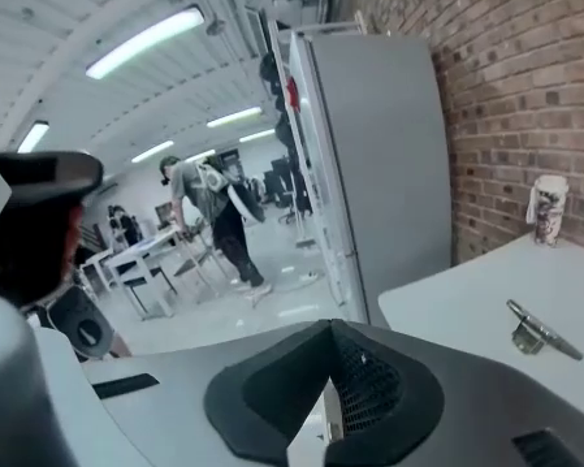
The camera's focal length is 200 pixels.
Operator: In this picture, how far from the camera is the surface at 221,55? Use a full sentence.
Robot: The range from the camera to the surface at 221,55 is 207.4 centimetres.
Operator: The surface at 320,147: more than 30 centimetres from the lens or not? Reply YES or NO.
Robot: YES
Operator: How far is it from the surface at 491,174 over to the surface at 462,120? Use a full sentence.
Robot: The distance of the surface at 491,174 from the surface at 462,120 is about 25.0 centimetres.
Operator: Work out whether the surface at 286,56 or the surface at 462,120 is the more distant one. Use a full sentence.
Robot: Of the surface at 286,56 and the surface at 462,120, the more remote from the camera is the surface at 286,56.
